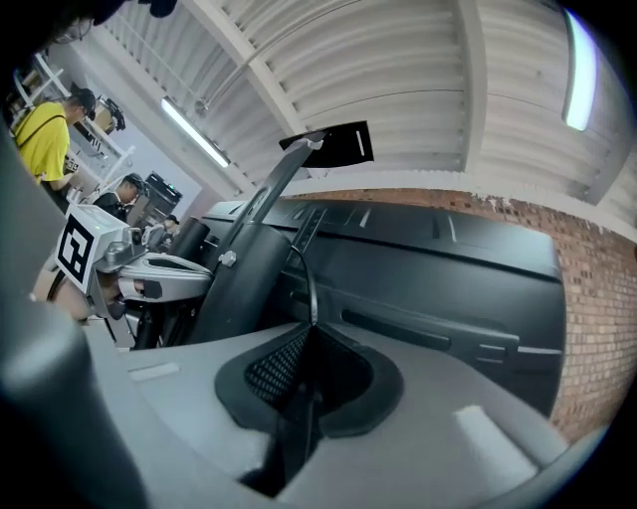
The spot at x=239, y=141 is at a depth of 1.65 m.
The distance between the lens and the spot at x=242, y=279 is 0.11 m.
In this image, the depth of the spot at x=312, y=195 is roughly 1.48 m.
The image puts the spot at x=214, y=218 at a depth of 0.53 m.
